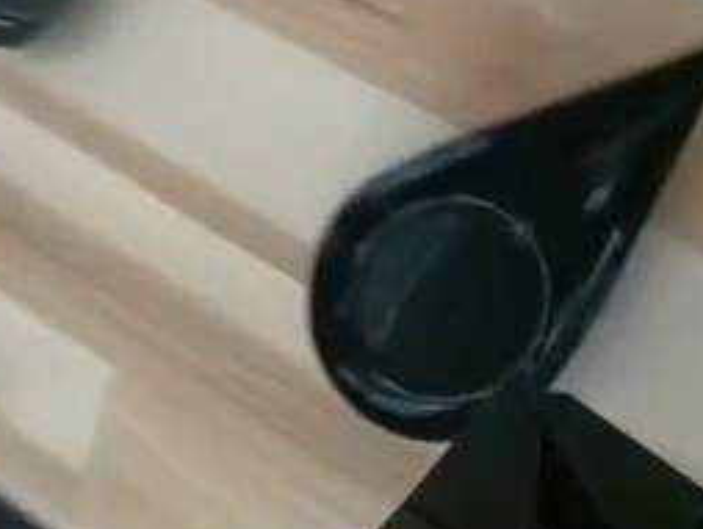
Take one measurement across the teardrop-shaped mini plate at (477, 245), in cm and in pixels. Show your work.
Real size ≈ 3.8 cm
Edges: (488, 128), (588, 322)
Size in the image = √((588 - 488)² + (322 - 128)²) = 218 px
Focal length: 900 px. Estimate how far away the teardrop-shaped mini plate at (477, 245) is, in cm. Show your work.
Depth = focal length × real size / size in the image = 900 × 3.8 / 218 = 15.7 cm
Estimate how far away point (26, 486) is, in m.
0.235
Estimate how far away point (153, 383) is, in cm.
21.1
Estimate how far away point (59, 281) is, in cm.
21.4
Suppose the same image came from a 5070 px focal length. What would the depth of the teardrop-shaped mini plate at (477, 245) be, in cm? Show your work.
Depth = focal length × real size / size in the image = 5070 × 3.8 / 218 = 88.4 cm
